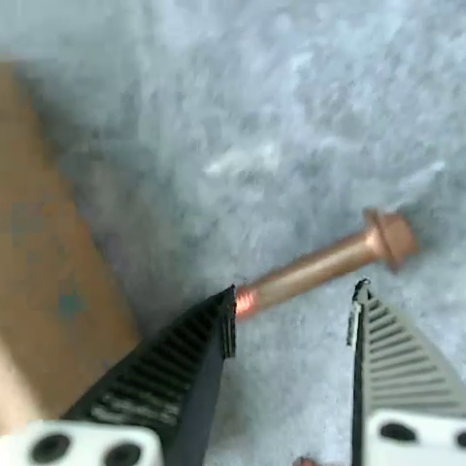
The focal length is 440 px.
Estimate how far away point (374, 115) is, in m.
0.12
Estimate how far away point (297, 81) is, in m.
0.11
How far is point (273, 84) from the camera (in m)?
0.11
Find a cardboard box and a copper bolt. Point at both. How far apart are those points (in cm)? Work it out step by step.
Cardboard box: at (41, 319), depth: about 10.1 cm
Copper bolt: at (388, 240), depth: about 11.4 cm
Gap in the image plane: about 8.6 cm
Depth gap = 11.4 - 10.1 = 1.3 cm
Total distance = sqrt(gap in the image plane^2 + depth gap^2) = sqrt(8.6^2 + 1.3^2) = 8.7 cm
